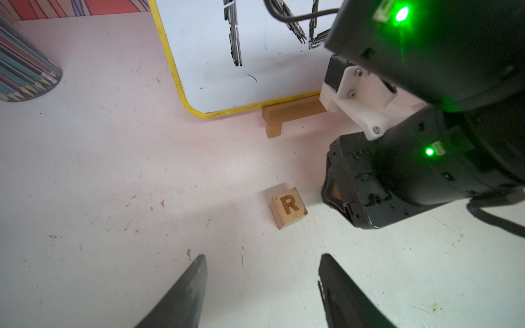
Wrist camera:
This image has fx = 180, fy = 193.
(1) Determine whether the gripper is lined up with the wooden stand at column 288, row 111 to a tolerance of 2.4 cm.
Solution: nope
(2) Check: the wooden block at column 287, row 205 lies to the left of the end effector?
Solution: nope
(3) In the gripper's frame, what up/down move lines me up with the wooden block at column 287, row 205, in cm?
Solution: The up/down move of the end effector in its own frame that lines it up with the wooden block at column 287, row 205 is 3.6 cm down.
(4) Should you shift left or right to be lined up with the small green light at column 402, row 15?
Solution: Right, judging by the image.
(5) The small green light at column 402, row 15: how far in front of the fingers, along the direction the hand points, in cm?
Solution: Still 1.5 cm.
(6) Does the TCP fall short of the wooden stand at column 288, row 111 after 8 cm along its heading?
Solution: yep
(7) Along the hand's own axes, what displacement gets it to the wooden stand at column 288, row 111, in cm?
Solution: The fingertips will meet the wooden stand at column 288, row 111 after a gripper-frame move of 3.0 cm right, 4.1 cm up and 15.3 cm forward.
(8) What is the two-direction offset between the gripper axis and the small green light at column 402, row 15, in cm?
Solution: It's 4.8 cm right and 10.2 cm up in the gripper's frame.
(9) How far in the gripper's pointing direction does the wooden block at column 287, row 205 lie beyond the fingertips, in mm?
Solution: Still 88 mm.
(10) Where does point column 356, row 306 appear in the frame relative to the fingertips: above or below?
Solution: Point column 356, row 306 appears below the fingertips in the frame.
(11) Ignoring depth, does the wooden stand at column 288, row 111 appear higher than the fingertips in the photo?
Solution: Yep.
